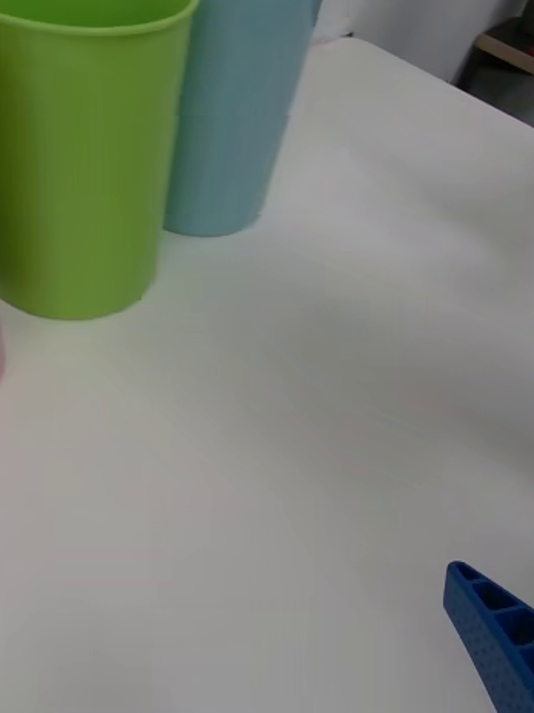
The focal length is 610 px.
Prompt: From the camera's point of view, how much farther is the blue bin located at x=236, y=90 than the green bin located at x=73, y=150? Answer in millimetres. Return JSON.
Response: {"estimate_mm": 111}

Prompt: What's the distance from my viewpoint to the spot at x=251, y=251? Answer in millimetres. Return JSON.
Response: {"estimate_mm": 590}

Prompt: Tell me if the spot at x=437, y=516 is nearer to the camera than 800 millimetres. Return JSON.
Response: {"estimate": true}

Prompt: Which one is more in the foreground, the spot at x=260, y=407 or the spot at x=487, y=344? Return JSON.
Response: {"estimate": "spot at x=260, y=407"}

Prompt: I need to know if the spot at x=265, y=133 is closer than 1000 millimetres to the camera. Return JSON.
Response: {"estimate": true}

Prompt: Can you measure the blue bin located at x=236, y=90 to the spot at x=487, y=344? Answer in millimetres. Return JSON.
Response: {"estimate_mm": 312}

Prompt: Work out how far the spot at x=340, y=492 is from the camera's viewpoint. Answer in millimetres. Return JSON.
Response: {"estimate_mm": 429}

